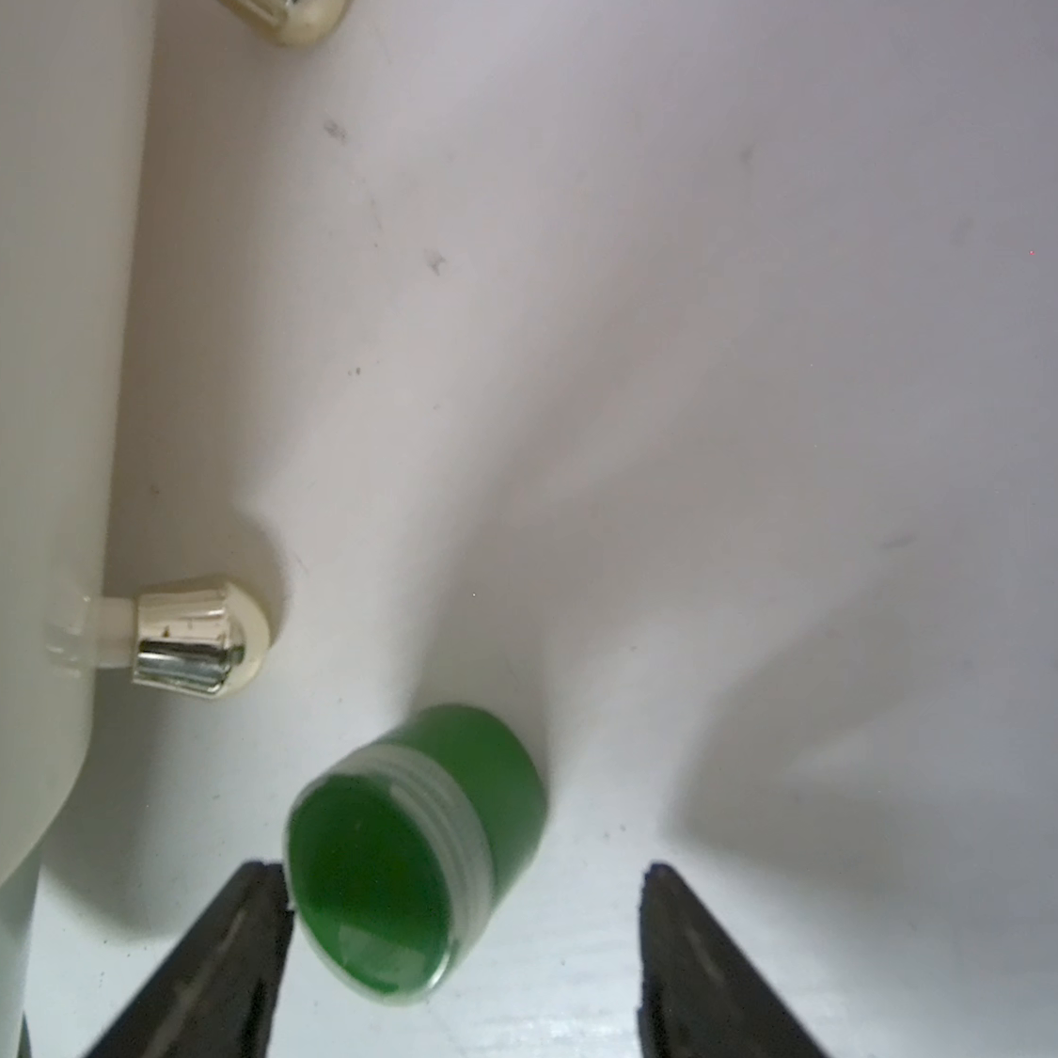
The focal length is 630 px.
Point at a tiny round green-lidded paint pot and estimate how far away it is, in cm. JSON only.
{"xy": [415, 829], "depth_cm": 9.0}
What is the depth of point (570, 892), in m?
0.115
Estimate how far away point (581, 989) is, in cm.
11.5
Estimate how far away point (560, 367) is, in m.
0.104
